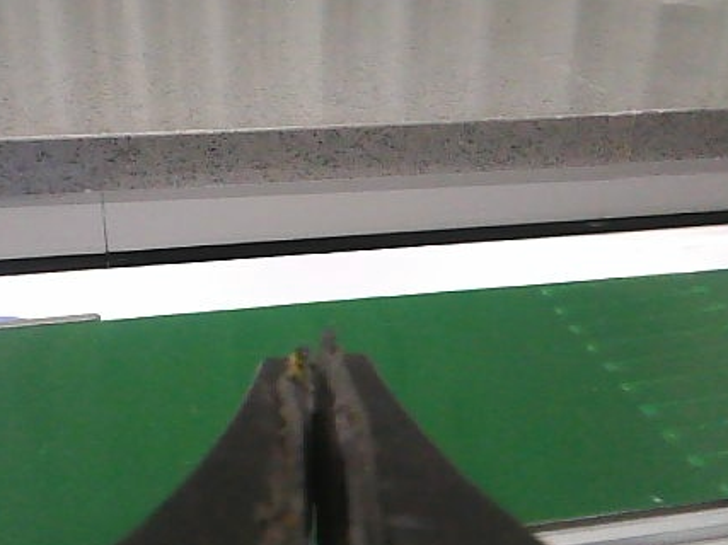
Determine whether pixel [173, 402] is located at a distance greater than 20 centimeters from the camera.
Yes.
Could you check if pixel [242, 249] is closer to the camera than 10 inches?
No.
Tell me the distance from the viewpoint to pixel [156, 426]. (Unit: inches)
12.3
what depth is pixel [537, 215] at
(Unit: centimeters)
61.1
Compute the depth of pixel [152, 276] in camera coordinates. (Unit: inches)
21.4
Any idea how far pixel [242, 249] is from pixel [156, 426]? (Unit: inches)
10.8
